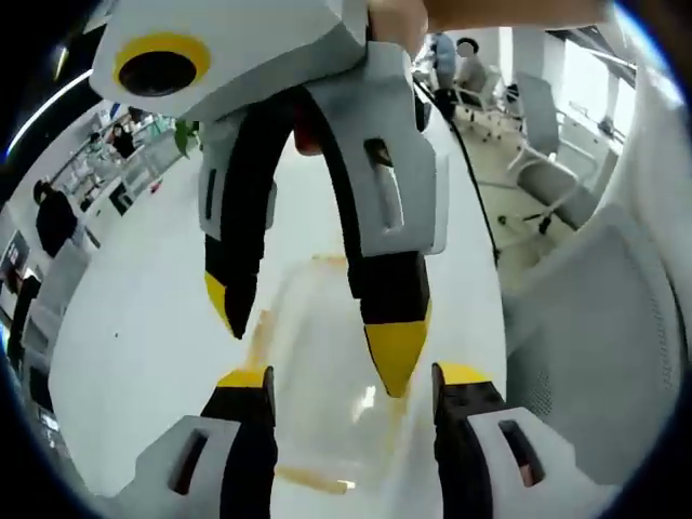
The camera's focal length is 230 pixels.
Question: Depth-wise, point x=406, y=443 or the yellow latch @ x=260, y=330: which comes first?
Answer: point x=406, y=443

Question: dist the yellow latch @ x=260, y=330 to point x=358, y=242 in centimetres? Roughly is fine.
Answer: 22 cm

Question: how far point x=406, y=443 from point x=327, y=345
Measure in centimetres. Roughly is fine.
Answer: 13 cm

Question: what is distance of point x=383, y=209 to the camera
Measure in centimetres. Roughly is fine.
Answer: 6 cm

